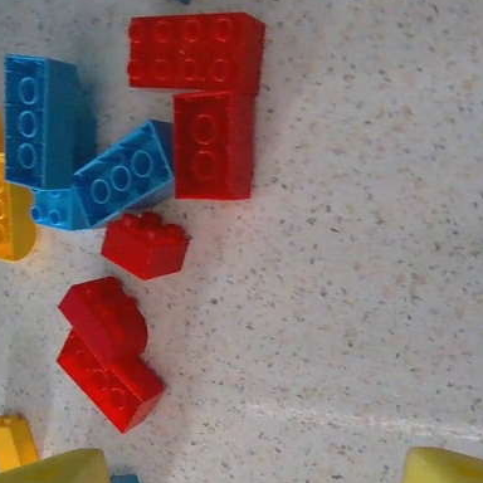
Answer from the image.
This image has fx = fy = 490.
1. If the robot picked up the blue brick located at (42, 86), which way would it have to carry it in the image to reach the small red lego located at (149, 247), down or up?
Down.
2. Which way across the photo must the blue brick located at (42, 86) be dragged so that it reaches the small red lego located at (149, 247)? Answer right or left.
Right.
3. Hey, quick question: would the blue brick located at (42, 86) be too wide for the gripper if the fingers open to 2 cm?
Yep.
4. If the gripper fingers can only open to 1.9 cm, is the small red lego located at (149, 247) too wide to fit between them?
Yep.
